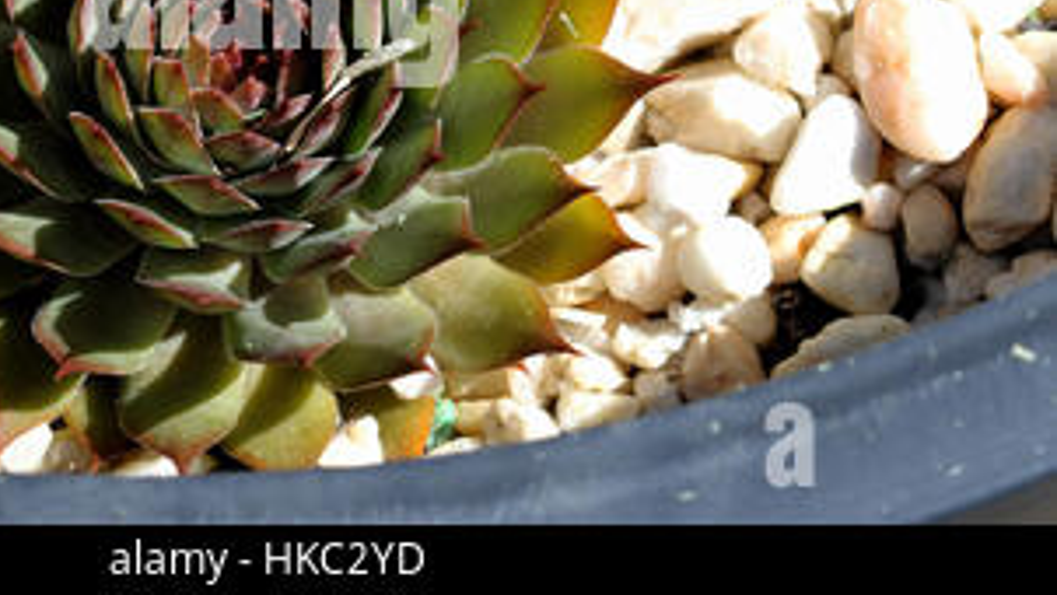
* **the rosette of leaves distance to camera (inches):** 13.1
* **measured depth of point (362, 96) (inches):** 13.2
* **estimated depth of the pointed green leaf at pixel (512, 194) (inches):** 13.5
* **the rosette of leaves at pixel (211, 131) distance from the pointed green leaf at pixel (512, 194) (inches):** 1.4
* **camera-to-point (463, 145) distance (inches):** 13.4
